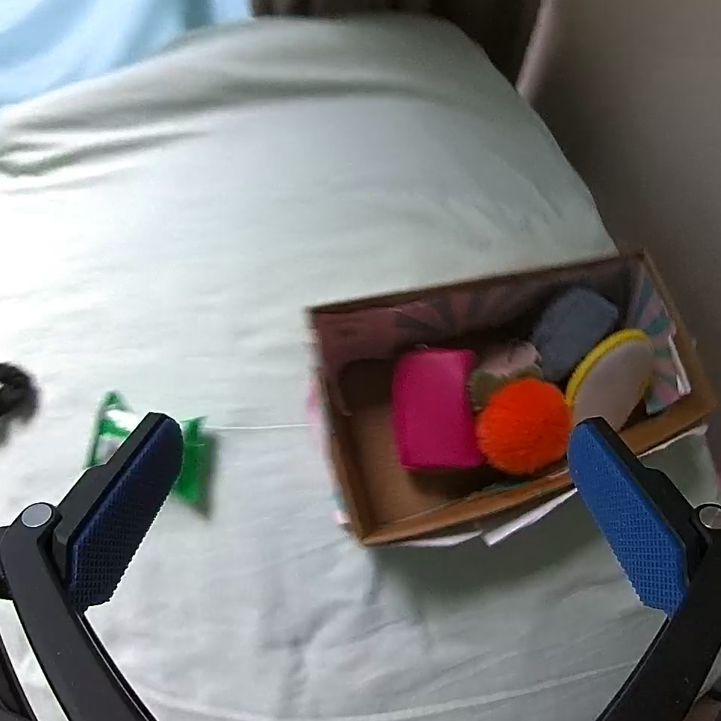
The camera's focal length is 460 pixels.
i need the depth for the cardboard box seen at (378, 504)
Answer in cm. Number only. 33.2
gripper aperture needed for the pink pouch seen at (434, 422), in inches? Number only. 2.5
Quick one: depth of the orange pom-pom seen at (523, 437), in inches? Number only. 11.6
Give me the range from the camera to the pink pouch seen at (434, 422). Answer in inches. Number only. 12.8
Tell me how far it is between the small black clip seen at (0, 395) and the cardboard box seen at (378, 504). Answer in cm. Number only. 37.1
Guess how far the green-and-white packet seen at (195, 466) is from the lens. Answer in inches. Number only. 13.4
